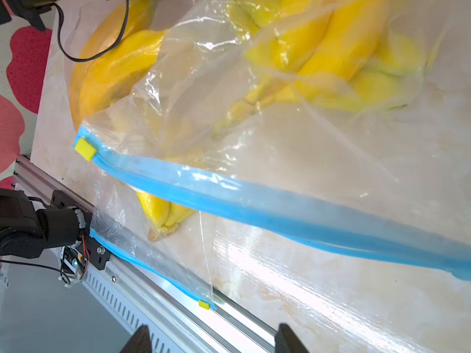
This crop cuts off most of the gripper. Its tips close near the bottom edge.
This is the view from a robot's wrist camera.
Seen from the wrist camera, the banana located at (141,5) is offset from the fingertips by 3.5 in left.
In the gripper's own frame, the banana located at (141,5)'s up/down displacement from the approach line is 6.2 in up.
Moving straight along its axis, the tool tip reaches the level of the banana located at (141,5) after 12.3 in.
